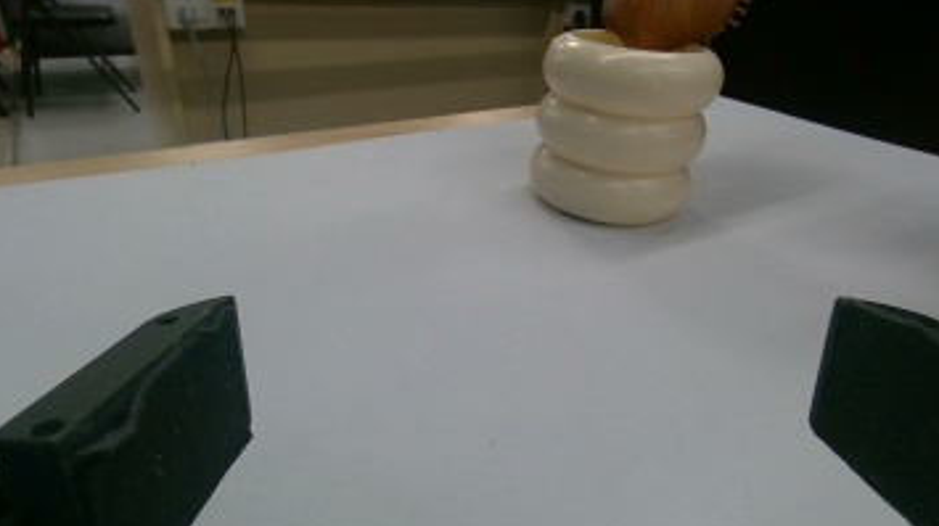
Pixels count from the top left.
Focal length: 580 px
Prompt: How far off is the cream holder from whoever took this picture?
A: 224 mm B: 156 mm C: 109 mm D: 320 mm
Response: D

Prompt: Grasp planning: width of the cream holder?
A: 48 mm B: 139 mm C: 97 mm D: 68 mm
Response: C

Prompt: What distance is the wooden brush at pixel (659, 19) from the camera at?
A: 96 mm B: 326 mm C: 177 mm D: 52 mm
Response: B

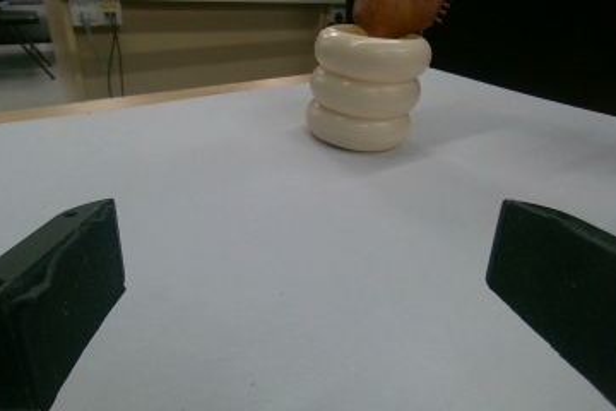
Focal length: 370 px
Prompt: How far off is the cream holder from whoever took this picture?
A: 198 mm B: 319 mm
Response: B

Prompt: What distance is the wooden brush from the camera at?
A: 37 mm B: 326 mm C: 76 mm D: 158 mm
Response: B

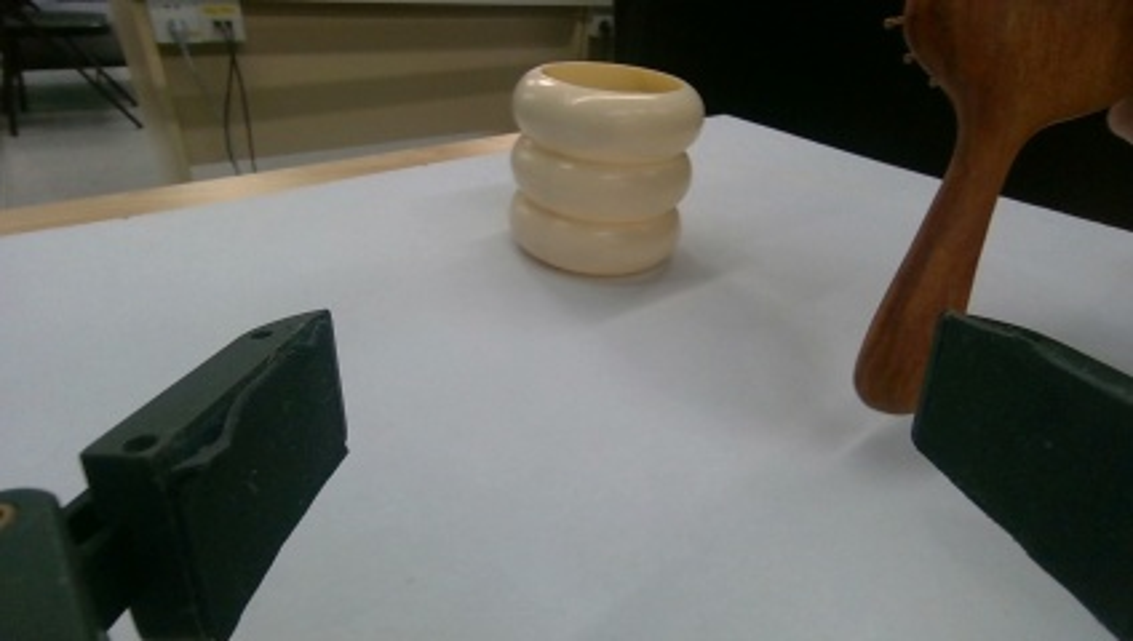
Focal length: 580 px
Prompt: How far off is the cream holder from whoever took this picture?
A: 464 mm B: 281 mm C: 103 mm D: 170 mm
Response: B

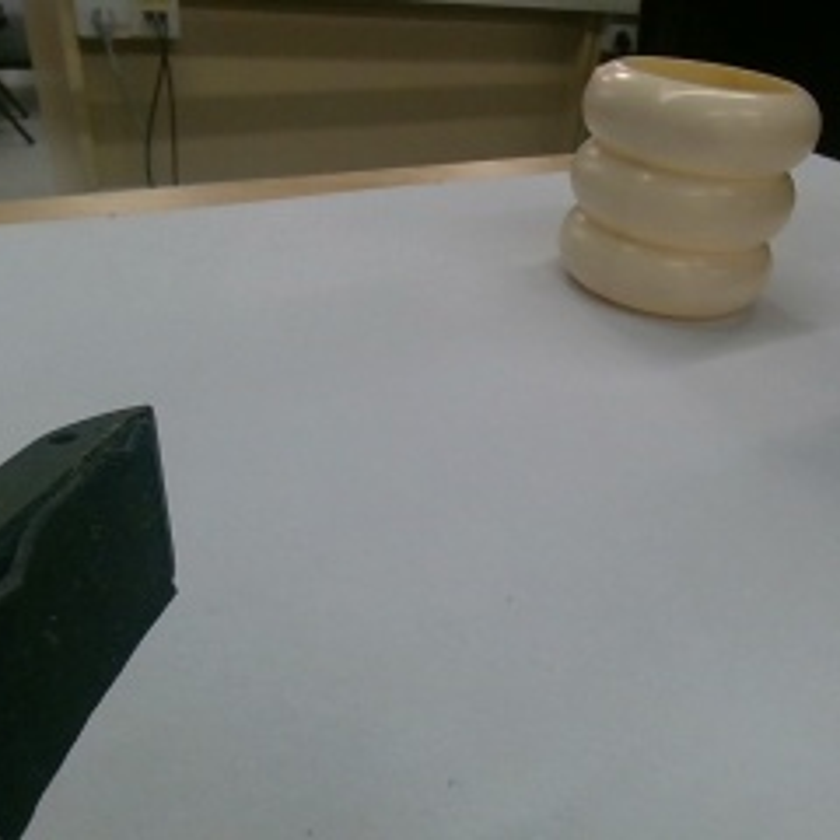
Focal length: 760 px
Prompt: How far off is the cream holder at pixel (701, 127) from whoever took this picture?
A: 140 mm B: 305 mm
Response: B

